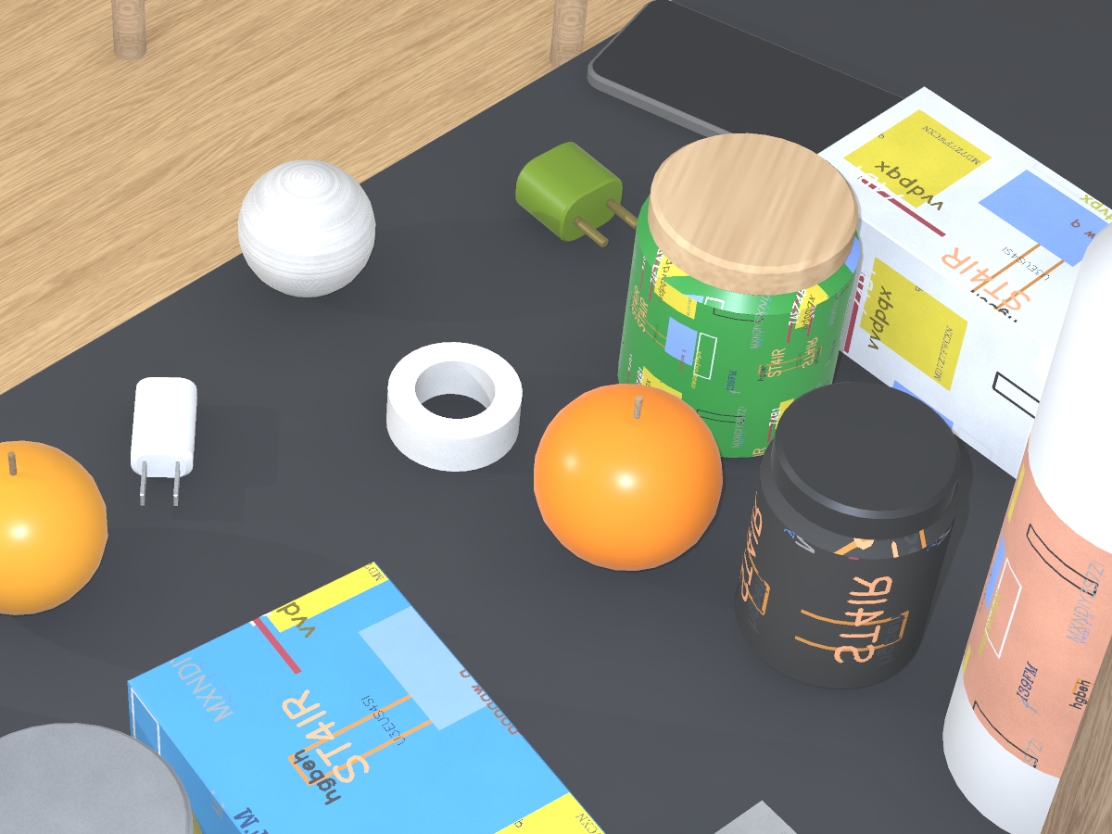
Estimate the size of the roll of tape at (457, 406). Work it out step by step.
Physical size ~ 5.3 cm
Endpoints: (387, 400), (520, 412)
Apparent size = sqrt((520 - 387)**2 + (412 - 400)**2) = 134 px
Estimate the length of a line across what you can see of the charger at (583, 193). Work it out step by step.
Physical size ~ 3.6 cm
Endpoints: (552, 231), (604, 168)
Apparent size = sqrt((604 - 552)**2 + (231 - 168)**2) = 82 px
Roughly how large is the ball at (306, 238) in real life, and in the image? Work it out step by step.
Physical size ~ 5.6 cm
Endpoints: (306, 159), (306, 296)
Apparent size = 296 - 159 = 137 px
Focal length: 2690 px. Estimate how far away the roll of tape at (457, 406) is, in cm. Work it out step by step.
Distance from the camera = focal length * physical size / apparent size = 2690 * 5.3 / 134 = 106.4 cm
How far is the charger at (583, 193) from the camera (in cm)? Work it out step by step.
Distance from the camera = focal length * physical size / apparent size = 2690 * 3.6 / 82 = 118.1 cm
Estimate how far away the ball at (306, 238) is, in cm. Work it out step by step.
Distance from the camera = focal length * physical size / apparent size = 2690 * 5.6 / 137 = 110.0 cm
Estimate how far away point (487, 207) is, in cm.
117.4
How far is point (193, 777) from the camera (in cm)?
88.2
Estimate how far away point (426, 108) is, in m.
2.316
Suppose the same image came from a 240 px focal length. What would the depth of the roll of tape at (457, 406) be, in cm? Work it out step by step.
Distance from the camera = focal length * physical size / apparent size = 240 * 5.3 / 134 = 9.5 cm
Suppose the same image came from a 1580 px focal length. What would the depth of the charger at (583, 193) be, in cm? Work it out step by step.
Distance from the camera = focal length * physical size / apparent size = 1580 * 3.6 / 82 = 69.4 cm
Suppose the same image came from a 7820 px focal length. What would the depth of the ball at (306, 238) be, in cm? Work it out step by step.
Distance from the camera = focal length * physical size / apparent size = 7820 * 5.6 / 137 = 319.6 cm
